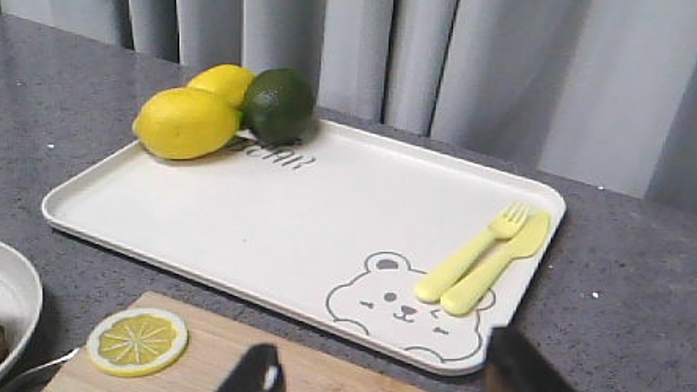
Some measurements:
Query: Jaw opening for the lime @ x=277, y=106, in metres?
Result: Somewhere near 0.070 m.
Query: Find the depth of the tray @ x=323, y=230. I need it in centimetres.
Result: 62.3 cm, roughly.
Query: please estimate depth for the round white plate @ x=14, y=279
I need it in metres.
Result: About 0.522 m from the camera.
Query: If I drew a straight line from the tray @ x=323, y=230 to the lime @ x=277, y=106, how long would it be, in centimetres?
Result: I get 14.1 cm.
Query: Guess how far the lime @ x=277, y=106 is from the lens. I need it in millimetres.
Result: Looks like 701 mm.
